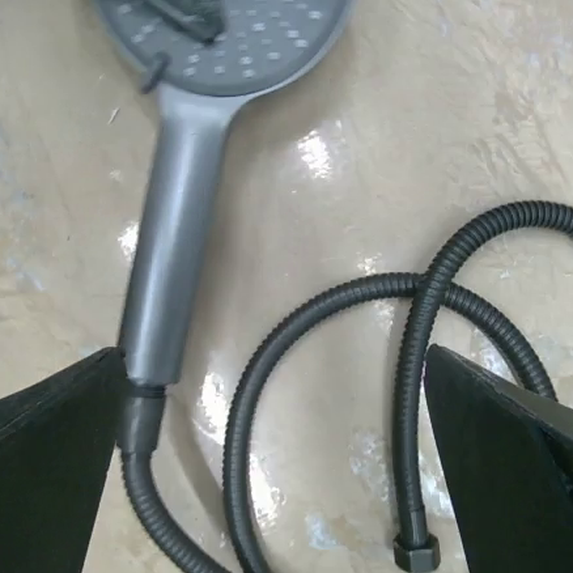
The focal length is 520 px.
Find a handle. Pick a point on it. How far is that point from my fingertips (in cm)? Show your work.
Where the fingertips would meet: pixel (272, 357), depth: about 14.9 cm
Handle: pixel (186, 169), depth: about 22.4 cm
Ahead = object depth - fingertip depth = 22.4 - 14.9 = 7.5 cm
Right of the fingertips: about -3.8 cm
Down from the fingertips: about -7.3 cm
Straight-line distance = sqrt(ahead^2 + right^2 + down^2) = sqrt(7.5^2 + (-3.8)^2 + (-7.3)^2) = 11.1 cm
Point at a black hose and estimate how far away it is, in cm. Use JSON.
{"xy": [433, 288], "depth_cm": 24.7}
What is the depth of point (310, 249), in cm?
27.6
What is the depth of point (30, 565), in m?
0.095
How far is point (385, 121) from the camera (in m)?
0.270
